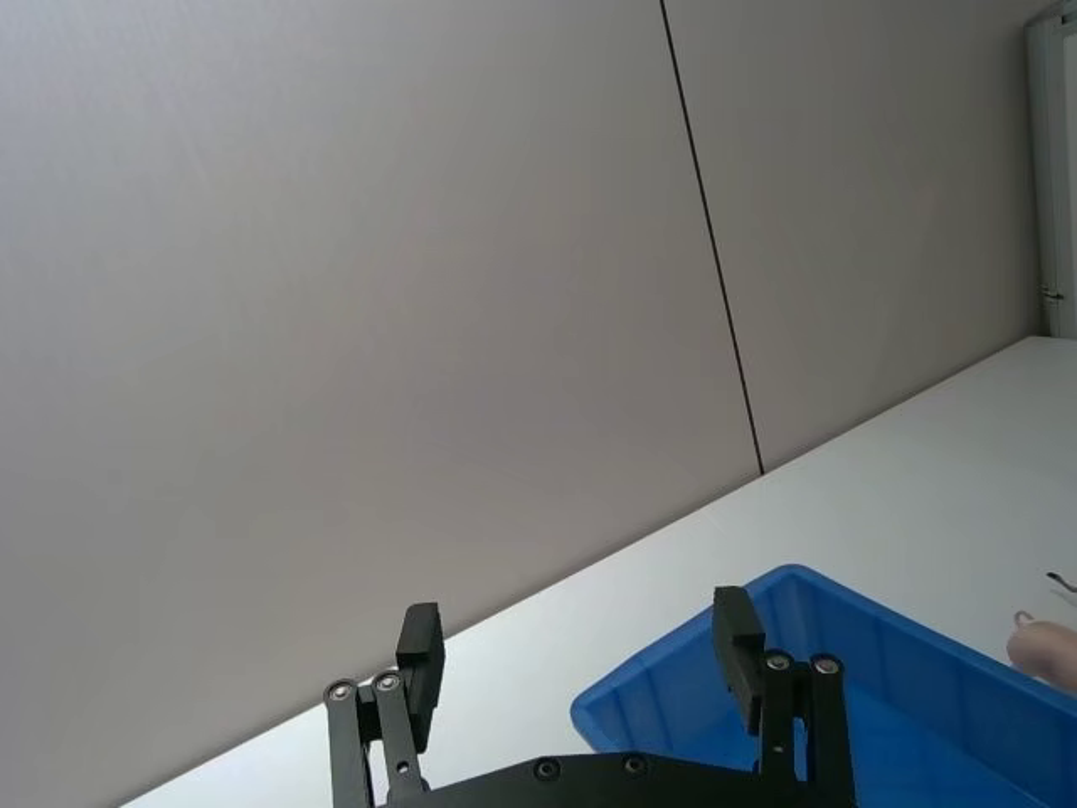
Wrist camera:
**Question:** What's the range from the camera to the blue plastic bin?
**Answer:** Roughly 13.7 inches

